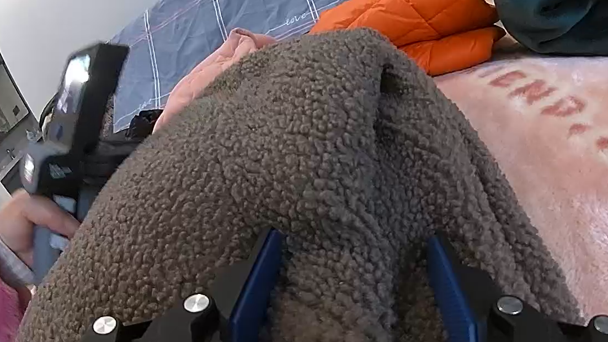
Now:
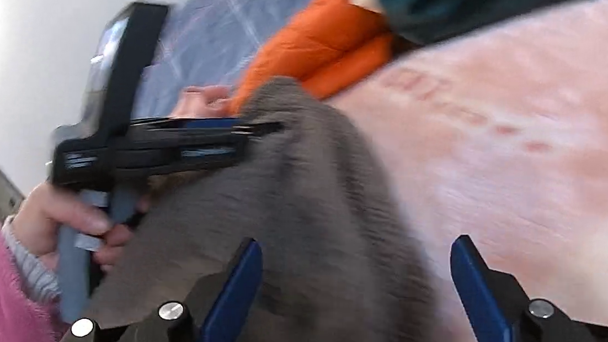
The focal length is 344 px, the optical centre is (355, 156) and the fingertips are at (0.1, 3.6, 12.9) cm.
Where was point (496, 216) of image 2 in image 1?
out of view
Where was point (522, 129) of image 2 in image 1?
out of view
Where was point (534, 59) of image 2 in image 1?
out of view
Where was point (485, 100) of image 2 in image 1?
out of view
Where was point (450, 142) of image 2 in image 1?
[595, 175]
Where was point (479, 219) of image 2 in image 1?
out of view
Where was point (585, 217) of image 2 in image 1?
out of view
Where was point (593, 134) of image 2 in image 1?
out of view
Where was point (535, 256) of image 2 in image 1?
out of view
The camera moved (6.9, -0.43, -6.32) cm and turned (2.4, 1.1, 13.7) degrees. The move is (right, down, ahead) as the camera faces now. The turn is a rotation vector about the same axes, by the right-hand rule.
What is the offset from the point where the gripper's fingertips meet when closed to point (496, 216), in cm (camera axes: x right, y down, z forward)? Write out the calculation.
Same point in image 1: out of view, so can't triangulate
Estimated depth ≈ 16.6 cm
Right of the camera ≈ 7.3 cm
Down from the camera ≈ 3.1 cm
From the fingertips = (right, down, depth) - fingertips = (7.3, 3.1, 16.6) - (0.1, 3.6, 12.9) = (7.2, -0.5, 3.7) cm
If I closed now, would that point be between the fingertips? no
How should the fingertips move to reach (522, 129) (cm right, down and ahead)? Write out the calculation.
Same point in image 1: out of view, so can't triangulate
Estimated depth ≈ 18.6 cm
Right of the camera ≈ 9.9 cm
Down from the camera ≈ -1.7 cm
From the fingertips = (right, down, depth) - fingertips = (9.9, -1.7, 18.6) - (0.1, 3.6, 12.9) = (9.8, -5.3, 5.7) cm
If I closed now, would that point be between the fingertips? no
